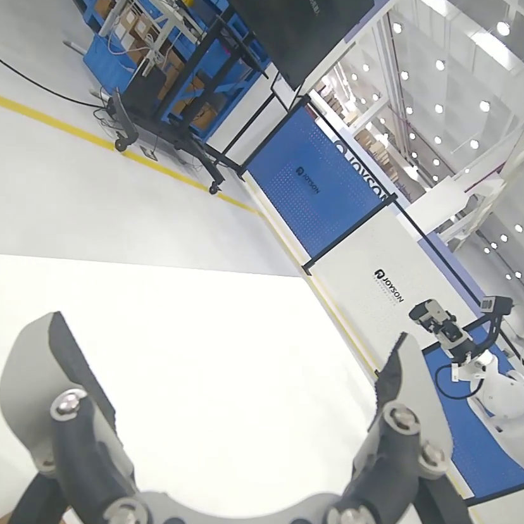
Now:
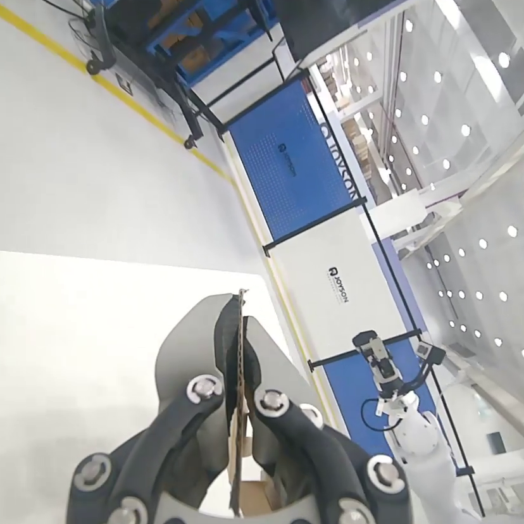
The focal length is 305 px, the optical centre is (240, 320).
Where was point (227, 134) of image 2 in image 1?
[246, 173]
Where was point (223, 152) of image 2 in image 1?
[245, 190]
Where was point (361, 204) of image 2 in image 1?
[392, 201]
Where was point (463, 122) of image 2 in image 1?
[480, 99]
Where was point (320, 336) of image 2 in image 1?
[381, 342]
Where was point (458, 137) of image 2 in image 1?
[479, 115]
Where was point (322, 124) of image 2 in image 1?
[336, 142]
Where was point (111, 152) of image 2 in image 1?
[147, 210]
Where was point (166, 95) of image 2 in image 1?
[186, 153]
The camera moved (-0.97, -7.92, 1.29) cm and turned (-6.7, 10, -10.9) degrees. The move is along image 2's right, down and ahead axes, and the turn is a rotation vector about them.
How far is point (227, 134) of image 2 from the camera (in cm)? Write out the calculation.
In image 1: (246, 173)
Lens distortion: small
Without the rotation = (246, 173) rotated by (6.7, -10, 10.9) degrees = (225, 125)
Parallax in y = 125 − 134 = -9 px, too small to triangulate
Depth ≈ 359.0 cm
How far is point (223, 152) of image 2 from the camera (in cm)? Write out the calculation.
In image 1: (245, 190)
Lens distortion: small
Without the rotation = (245, 190) rotated by (6.7, -10, 10.9) degrees = (220, 143)
Parallax in y = 143 − 152 = -9 px, too small to triangulate
Depth ≈ 347.6 cm
